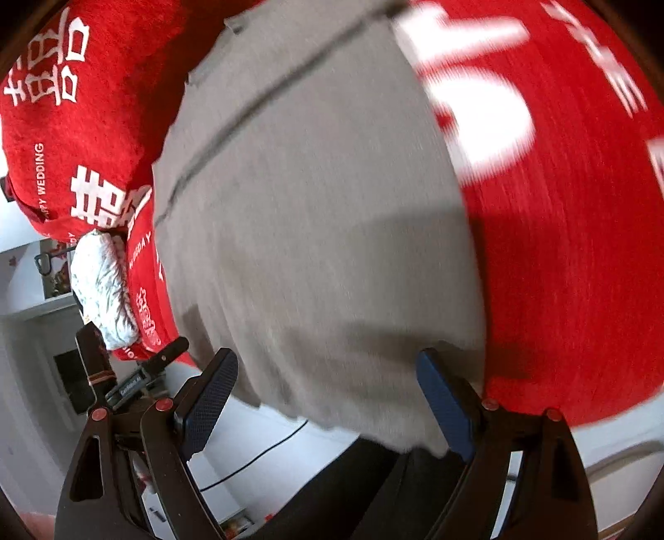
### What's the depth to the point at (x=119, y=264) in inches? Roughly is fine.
29

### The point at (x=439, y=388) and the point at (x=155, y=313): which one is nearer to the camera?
point at (x=439, y=388)

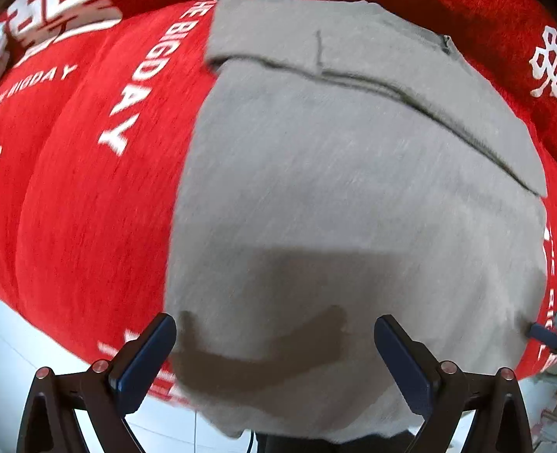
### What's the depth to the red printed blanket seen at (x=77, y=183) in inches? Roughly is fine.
7

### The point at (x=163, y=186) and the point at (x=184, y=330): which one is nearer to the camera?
point at (x=184, y=330)

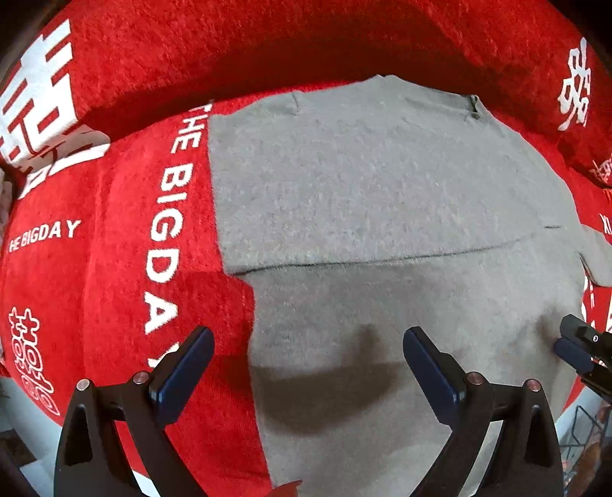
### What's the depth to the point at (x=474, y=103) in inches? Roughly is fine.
8

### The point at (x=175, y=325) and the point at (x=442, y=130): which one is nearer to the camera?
point at (x=175, y=325)

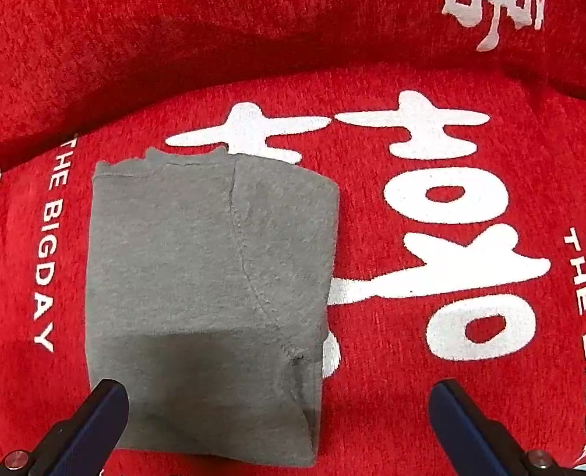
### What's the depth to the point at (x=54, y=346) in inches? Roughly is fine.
13

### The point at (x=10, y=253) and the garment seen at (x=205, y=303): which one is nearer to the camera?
garment seen at (x=205, y=303)

